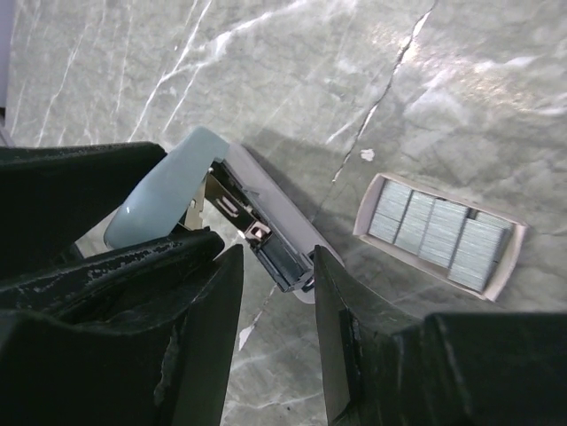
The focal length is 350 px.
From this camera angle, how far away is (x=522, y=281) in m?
0.13

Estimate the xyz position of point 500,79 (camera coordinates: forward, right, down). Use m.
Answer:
(0.127, 0.078, -0.048)

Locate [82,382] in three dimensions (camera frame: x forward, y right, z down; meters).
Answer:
(0.042, -0.025, 0.021)

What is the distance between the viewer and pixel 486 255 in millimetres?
124

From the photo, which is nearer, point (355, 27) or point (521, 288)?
point (521, 288)

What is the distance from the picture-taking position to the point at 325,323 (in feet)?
0.32

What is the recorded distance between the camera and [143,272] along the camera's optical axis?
95 mm

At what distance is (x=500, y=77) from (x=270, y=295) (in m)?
0.16

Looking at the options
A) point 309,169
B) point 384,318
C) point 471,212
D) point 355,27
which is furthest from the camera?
point 309,169

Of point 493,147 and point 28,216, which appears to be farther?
point 493,147

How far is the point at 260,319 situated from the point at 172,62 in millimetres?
186

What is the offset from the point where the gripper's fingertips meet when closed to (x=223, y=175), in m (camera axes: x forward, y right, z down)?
(0.030, -0.028, -0.037)

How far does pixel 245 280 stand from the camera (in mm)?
219

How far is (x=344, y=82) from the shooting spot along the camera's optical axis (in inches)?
6.51

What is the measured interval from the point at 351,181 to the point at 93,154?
109 mm

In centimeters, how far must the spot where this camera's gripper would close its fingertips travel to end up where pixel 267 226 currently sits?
2.4

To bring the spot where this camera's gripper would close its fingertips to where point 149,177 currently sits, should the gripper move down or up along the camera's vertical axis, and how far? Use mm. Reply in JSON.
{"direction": "up", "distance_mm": 29}

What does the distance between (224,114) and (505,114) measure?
0.15 metres

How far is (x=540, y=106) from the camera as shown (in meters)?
0.12

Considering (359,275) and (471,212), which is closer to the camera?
(471,212)

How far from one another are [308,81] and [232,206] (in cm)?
7.4

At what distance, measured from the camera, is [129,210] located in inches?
4.05

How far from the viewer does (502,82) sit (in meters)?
0.13

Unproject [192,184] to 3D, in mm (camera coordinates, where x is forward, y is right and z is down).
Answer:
(123, -34, -9)

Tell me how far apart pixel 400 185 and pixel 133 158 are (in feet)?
0.34

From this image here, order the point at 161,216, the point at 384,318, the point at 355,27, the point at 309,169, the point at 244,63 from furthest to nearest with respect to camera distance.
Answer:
the point at 244,63, the point at 309,169, the point at 355,27, the point at 161,216, the point at 384,318

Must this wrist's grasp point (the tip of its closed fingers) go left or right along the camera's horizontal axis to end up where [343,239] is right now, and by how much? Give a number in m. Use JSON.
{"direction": "right", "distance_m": 0.032}
